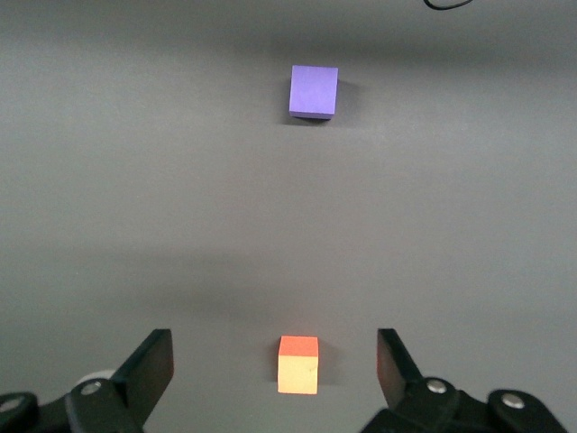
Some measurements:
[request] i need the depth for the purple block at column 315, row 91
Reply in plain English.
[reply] That's 18.3 inches.
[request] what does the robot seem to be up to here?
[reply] probably picking up or moving blocks
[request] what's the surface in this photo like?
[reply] it's a plain, smooth grey surface with some soft shadows on it.
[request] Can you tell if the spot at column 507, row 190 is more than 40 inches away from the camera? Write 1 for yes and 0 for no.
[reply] 0
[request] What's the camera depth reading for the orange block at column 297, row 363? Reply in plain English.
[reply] The orange block at column 297, row 363 sits about 20.6 inches away.
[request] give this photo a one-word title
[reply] blocks
